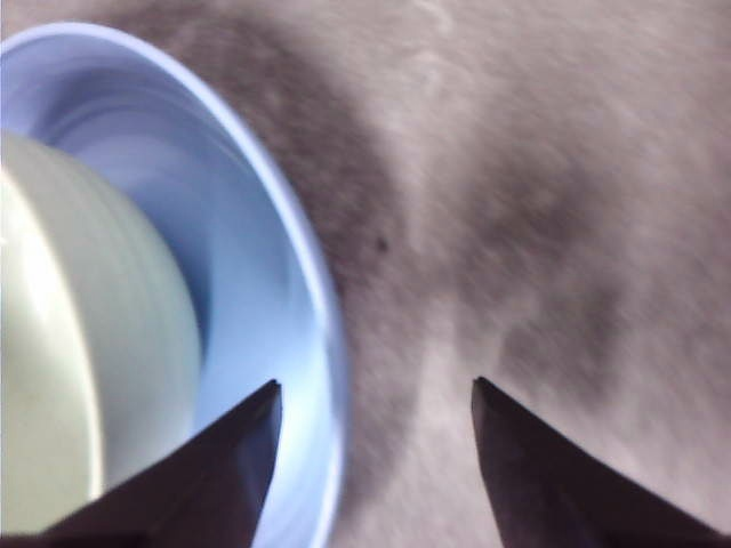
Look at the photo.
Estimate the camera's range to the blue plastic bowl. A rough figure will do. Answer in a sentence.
I'd say 0.16 metres.
